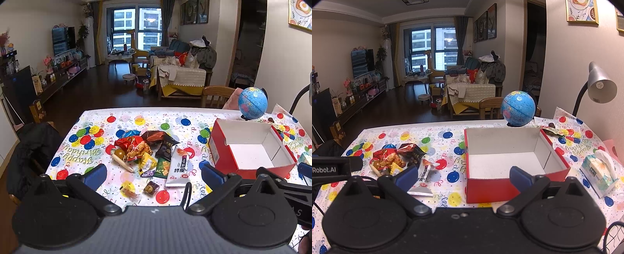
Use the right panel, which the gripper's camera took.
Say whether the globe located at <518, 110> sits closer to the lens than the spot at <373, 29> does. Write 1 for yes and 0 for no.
1
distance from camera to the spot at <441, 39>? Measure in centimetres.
~407.7 centimetres
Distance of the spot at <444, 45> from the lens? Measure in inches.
~165.4 inches
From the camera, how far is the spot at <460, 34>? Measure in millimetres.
~3922 millimetres
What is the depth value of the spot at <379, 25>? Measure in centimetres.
~299.3 centimetres
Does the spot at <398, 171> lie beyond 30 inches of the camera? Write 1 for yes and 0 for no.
0
